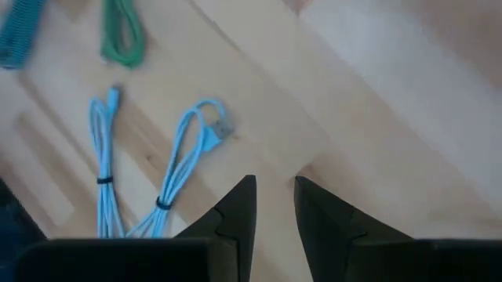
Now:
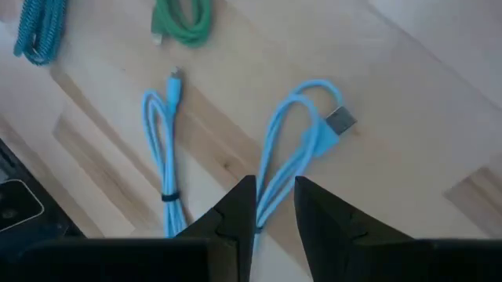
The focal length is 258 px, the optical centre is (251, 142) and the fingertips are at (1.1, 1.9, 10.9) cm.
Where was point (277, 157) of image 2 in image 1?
[181, 153]
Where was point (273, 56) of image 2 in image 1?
[182, 79]
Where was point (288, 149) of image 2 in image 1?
[187, 147]
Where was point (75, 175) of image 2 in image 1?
[28, 161]
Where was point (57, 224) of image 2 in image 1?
[6, 206]
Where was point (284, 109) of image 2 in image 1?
[187, 117]
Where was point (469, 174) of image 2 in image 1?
[302, 166]
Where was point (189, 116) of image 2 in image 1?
[124, 118]
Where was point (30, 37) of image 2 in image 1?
[3, 48]
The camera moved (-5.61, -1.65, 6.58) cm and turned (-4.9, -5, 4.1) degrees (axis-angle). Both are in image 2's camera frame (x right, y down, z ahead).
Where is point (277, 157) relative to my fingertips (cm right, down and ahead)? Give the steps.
In image 1: (181, 153)
Lens distortion: small
Without the rotation = (181, 153) rotated by (4.9, 5, -4.1) degrees = (205, 135)
Parallax in x = 205 − 277 = -72 px
Pixels from centre = 205 − 251 = -46 px
Depth = (focal length × move right − pixels from centre × move ahead) / parallax = (258 × (-5.61) − (-46) × 6.58) / (-72) = (-1447.38 − (-302.68)) / (-72) = -1144.7 / (-72) = 15.9 cm
Right of the camera = (x − centre x) × depth / focal length = (277 − 251) × 15.9 / 258 = 1.6 cm
Down from the camera = (y − centre y) × depth / focal length = (157 − 142) × 15.9 / 258 = 0.9 cm
Offset = (right, down, depth) − fingertips = (1.6, 0.9, 15.9) − (1.1, 1.9, 10.9) = (0.5, -1.0, 5.0) cm
Would the fingertips close on that exact spot? no
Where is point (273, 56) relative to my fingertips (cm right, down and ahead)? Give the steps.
In image 1: (182, 79)
Lens distortion: small
Without the rotation = (182, 79) rotated by (4.9, 5, -4.1) degrees = (199, 61)
Parallax in x = 199 − 273 = -74 px
Pixels from centre = 199 − 251 = -52 px
Depth = (focal length × move right − pixels from centre × move ahead) / parallax = (258 × (-5.61) − (-52) × 6.58) / (-74) = (-1447.38 − (-342.16)) / (-74) = -1105.22 / (-74) = 14.9 cm
Right of the camera = (x − centre x) × depth / focal length = (273 − 251) × 14.9 / 258 = 1.3 cm
Down from the camera = (y − centre y) × depth / focal length = (56 − 142) × 14.9 / 258 = -5.0 cm
Offset = (right, down, depth) − fingertips = (1.3, -5.0, 14.9) − (1.1, 1.9, 10.9) = (0.2, -6.9, 4.0) cm
Would the fingertips close on that exact spot? no
